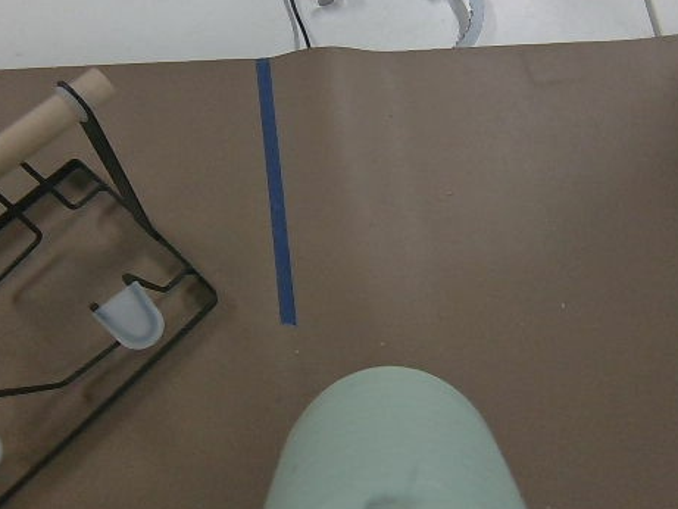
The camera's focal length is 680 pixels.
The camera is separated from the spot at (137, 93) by 0.47 m.
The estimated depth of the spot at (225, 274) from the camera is 0.44 m.
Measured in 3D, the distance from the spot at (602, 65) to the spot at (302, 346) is 0.32 m.
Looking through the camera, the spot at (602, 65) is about 0.52 m away.
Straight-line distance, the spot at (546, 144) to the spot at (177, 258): 0.27 m.
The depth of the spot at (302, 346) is 0.43 m.
